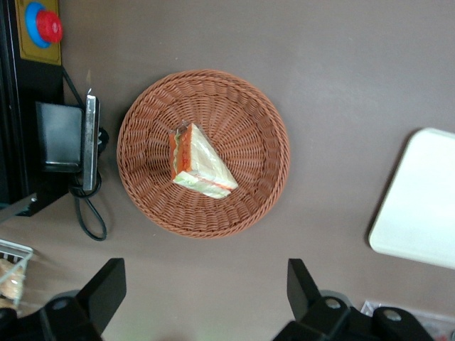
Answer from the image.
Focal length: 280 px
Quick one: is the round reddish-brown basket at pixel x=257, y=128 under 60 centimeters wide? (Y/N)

Y

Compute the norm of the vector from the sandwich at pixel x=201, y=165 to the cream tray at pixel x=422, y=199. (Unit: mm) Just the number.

460

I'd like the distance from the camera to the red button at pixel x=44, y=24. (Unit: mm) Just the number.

378

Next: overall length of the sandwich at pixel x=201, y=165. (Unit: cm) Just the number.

14.1

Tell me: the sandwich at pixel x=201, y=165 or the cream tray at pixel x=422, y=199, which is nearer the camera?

sandwich

